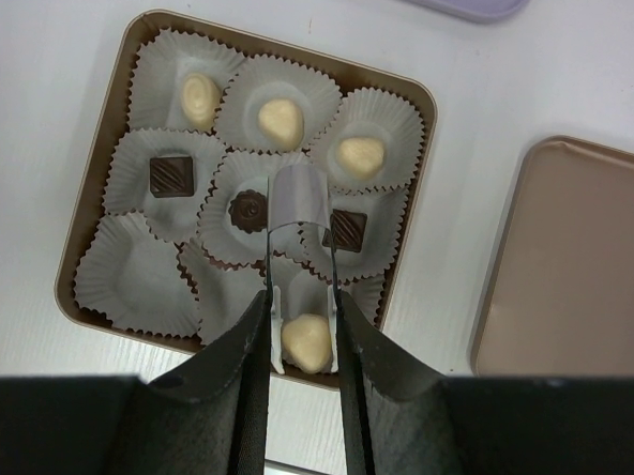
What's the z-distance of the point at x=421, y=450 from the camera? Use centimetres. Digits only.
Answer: 4.7
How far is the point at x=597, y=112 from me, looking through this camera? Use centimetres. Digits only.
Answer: 30.4
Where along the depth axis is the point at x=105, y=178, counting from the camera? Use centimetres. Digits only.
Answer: 25.1
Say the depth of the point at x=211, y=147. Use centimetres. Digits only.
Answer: 26.6
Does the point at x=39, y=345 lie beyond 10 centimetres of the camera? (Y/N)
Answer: Y.
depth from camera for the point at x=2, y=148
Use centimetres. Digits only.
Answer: 28.1
